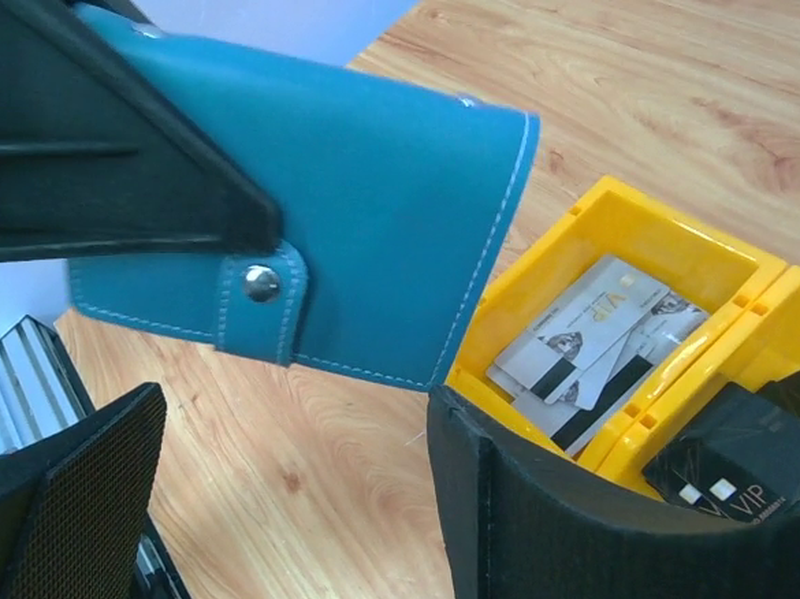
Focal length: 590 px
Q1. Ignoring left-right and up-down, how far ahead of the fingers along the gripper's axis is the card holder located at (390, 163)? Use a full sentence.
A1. For the fingertips to be even with the card holder located at (390, 163), the arm must advance 2.5 centimeters.

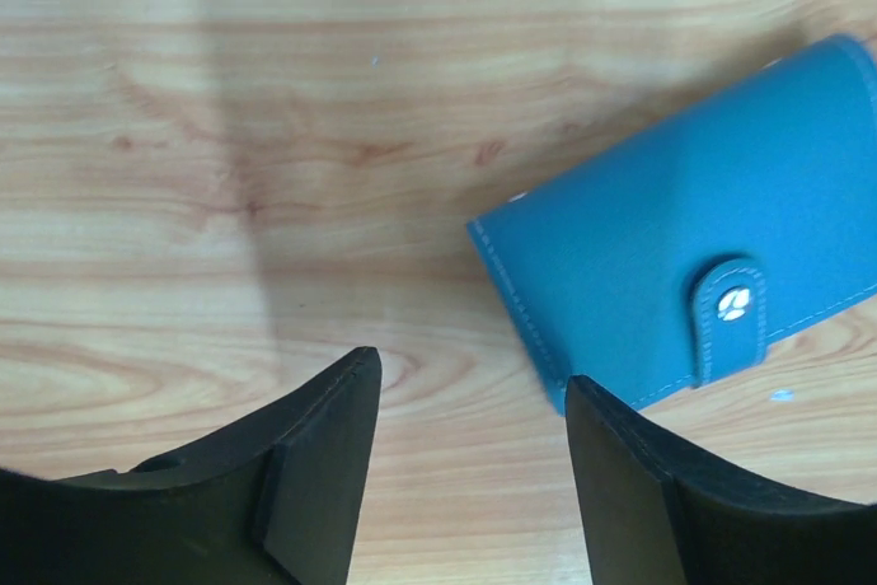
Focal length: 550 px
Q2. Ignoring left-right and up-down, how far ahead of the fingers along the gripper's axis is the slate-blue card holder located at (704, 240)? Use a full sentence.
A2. For the fingertips to be even with the slate-blue card holder located at (704, 240), the arm must advance 2.2 centimeters.

